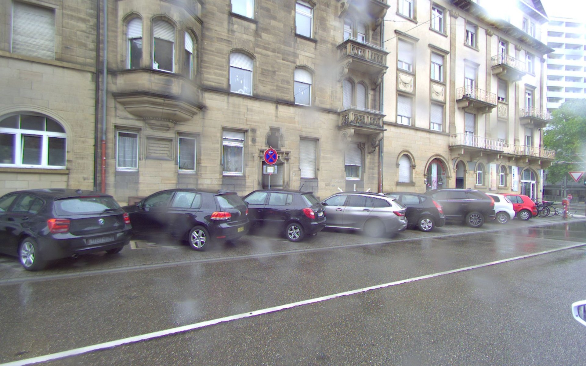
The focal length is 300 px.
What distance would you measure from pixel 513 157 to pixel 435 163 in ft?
32.3

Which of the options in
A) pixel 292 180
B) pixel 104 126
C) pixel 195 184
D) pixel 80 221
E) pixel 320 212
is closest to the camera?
pixel 80 221

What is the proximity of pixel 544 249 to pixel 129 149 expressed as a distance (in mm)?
14259

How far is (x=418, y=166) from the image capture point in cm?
2103

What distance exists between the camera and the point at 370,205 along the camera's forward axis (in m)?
10.4

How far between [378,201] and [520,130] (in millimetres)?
26929

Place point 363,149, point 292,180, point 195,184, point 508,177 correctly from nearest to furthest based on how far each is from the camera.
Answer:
point 195,184 → point 292,180 → point 363,149 → point 508,177

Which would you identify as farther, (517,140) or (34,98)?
(517,140)

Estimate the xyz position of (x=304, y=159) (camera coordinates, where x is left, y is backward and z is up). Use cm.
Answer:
(-49, -1642, 134)

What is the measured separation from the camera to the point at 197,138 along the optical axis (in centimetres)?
1337

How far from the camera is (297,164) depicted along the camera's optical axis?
15884 millimetres

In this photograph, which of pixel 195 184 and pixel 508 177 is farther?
pixel 508 177

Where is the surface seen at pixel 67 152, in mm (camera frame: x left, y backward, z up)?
(8256, -10914, 1158)

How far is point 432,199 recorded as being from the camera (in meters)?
12.0

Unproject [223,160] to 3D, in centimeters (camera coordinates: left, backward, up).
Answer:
(346, -1460, 115)

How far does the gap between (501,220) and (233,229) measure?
14.0m

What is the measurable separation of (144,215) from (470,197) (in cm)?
1348

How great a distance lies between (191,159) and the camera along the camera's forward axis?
13.8 m

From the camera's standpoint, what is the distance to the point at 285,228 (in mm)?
9142

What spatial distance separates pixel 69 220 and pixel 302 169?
11762 millimetres

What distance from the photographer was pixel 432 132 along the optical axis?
71.5ft

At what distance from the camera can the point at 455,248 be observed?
818 centimetres

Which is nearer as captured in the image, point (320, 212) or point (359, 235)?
point (320, 212)
